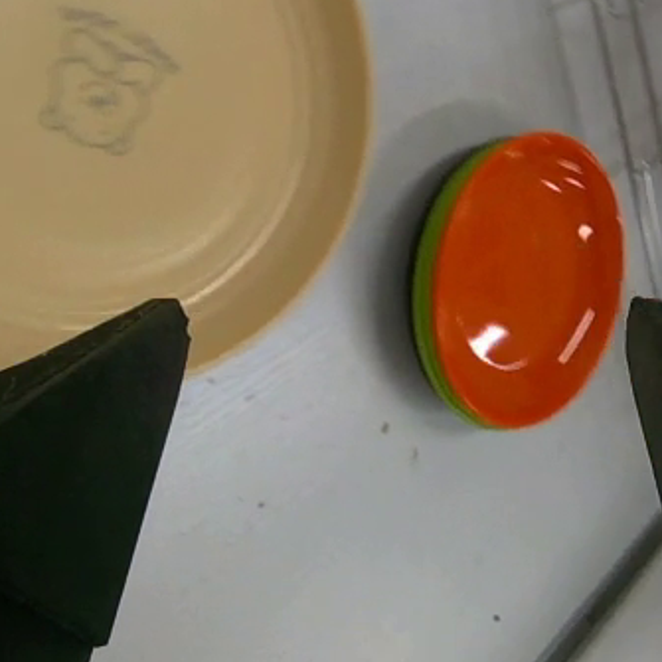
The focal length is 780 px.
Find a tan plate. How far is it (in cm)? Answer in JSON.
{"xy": [80, 50], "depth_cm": 26.4}
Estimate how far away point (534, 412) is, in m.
0.409
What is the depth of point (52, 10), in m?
0.257
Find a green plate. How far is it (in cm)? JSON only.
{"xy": [427, 249], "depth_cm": 35.1}
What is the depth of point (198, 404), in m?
0.310
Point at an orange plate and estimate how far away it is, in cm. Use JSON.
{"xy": [528, 273], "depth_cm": 42.0}
